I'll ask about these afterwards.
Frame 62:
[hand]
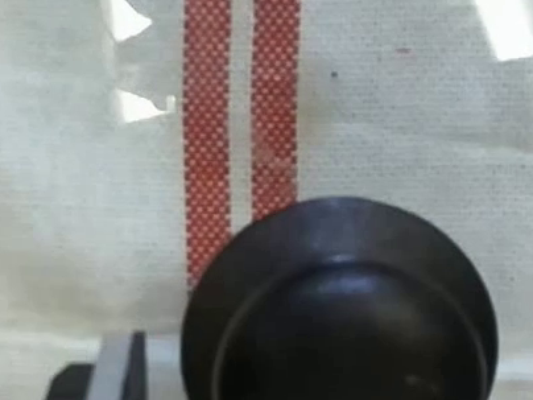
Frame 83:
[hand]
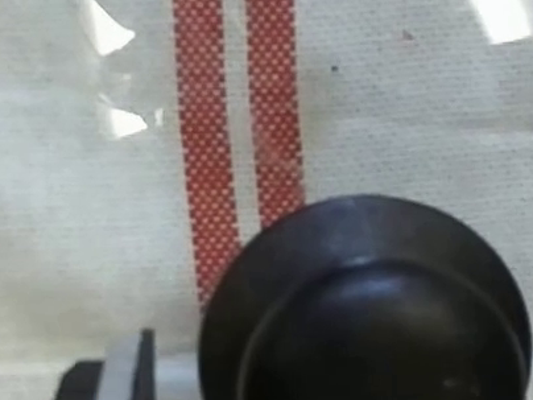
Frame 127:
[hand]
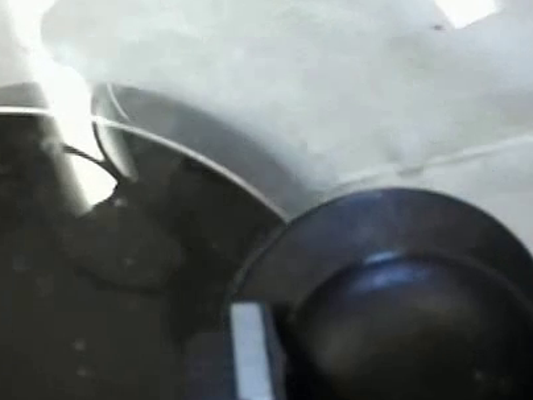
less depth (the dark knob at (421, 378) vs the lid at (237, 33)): the dark knob
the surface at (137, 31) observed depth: 38.4 cm
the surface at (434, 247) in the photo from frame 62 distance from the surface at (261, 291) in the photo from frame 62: 3.3 cm
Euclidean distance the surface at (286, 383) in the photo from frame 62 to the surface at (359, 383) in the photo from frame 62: 1.2 cm
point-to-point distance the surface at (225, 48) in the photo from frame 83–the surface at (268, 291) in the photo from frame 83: 6.2 cm
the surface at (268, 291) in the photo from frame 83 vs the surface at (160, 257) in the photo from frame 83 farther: the surface at (160, 257) in the photo from frame 83
